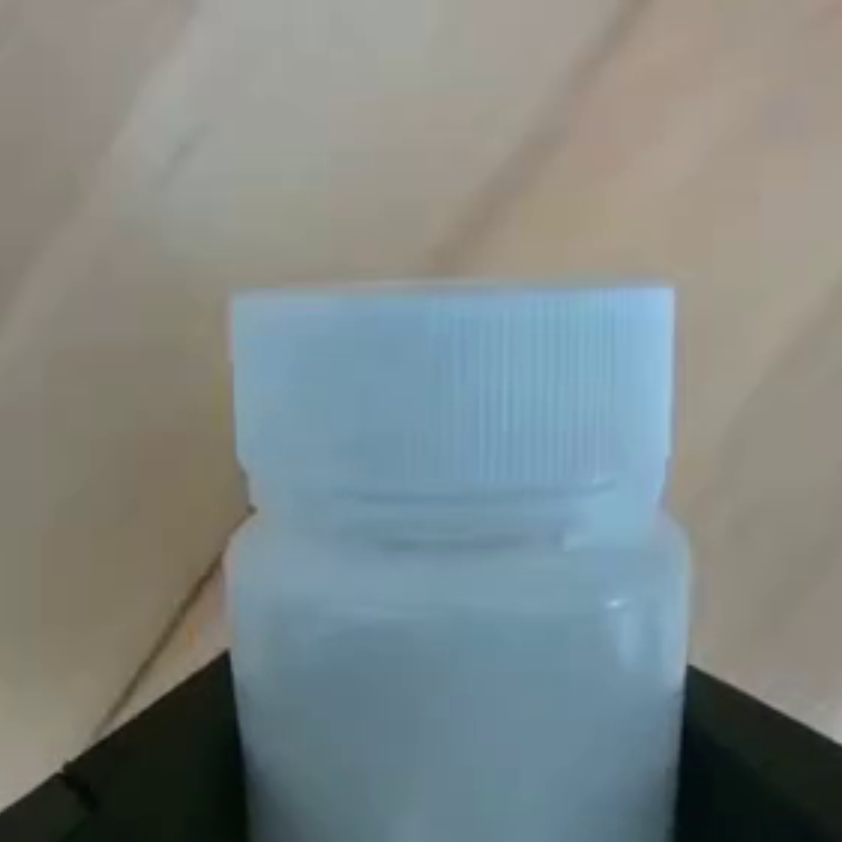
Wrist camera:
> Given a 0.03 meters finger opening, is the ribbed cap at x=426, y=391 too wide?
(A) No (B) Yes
(A) No
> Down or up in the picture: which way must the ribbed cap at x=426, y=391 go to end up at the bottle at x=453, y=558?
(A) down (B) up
(A) down
